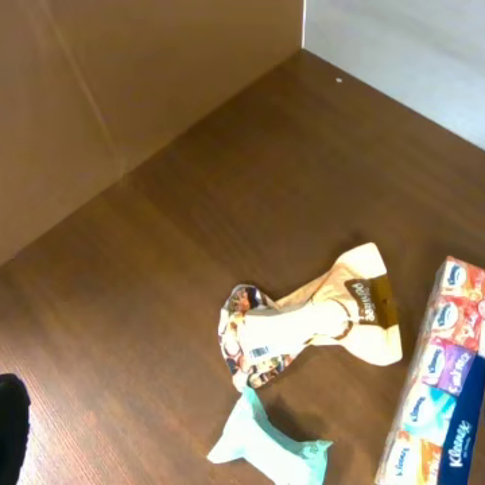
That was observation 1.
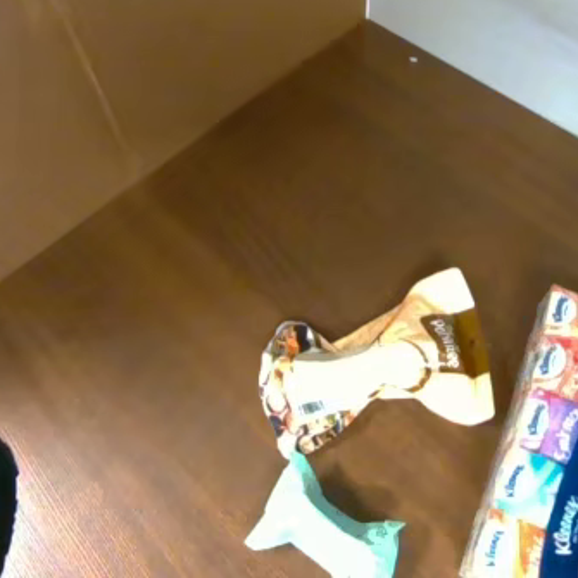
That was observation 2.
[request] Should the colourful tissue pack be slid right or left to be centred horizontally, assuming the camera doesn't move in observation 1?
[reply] left
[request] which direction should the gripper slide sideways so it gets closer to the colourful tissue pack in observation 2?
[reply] right
